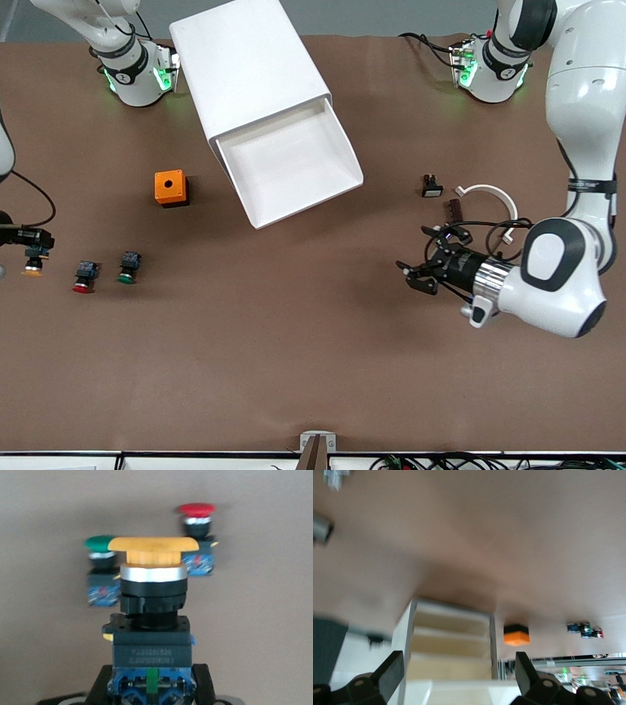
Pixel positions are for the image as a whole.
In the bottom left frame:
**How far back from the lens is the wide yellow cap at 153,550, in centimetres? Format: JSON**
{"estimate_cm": 13.8}

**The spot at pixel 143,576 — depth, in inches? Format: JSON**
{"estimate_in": 5.4}

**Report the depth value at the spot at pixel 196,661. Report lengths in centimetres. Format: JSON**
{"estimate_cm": 42.8}

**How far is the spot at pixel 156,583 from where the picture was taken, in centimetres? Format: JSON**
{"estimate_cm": 13.6}

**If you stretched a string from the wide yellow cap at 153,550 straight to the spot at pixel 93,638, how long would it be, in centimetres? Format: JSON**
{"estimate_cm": 31.2}

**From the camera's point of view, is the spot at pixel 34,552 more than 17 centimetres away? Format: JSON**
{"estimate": true}

